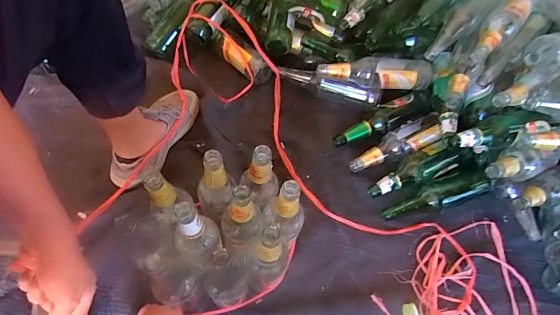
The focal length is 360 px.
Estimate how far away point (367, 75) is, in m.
0.805
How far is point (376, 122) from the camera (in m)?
0.818
